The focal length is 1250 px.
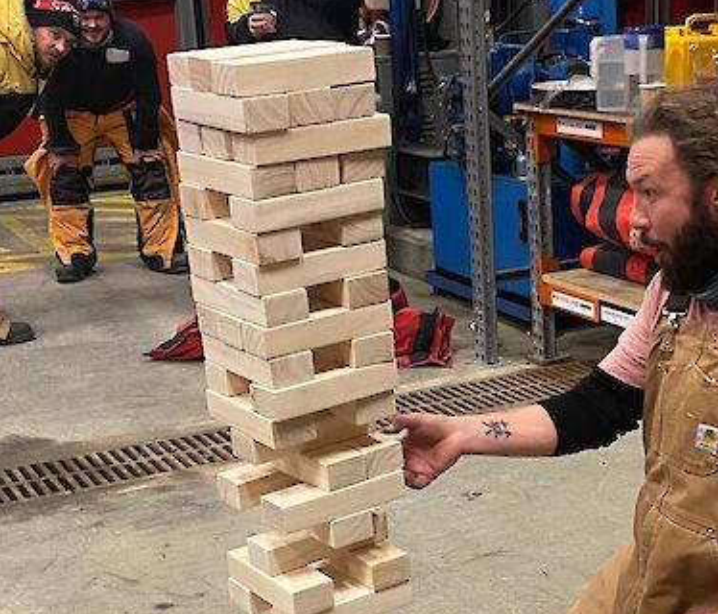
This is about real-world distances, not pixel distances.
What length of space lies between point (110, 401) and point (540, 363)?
1.61 metres

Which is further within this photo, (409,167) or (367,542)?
(409,167)

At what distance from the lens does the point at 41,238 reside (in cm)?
766

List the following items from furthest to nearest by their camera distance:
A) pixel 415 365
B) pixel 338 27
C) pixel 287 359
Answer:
pixel 338 27
pixel 415 365
pixel 287 359

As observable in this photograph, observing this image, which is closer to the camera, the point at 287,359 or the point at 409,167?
the point at 287,359

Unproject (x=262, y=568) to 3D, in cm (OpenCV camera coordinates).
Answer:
(-15, 41, 198)

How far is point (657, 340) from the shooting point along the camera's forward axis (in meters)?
2.21

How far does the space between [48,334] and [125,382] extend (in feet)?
2.81

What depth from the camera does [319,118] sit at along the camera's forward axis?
1.84 metres

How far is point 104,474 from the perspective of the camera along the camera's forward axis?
396 centimetres

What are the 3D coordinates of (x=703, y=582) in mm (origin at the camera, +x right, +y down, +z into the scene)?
(581, 464, 2097)

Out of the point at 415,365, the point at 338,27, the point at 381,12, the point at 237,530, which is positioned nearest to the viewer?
the point at 237,530

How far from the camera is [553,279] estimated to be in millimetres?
4605

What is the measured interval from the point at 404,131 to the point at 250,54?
4.55 meters

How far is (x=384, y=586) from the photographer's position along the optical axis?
2001mm

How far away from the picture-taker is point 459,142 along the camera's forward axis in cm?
554

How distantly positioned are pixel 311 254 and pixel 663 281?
66 cm

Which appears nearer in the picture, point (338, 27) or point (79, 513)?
point (79, 513)

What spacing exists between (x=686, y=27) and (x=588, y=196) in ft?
2.37

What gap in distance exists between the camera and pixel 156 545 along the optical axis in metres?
3.44

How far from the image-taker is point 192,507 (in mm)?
3665

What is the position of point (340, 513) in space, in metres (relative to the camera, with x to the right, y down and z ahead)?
(-0.03, 0.32, 1.94)

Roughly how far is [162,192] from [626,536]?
3876 mm
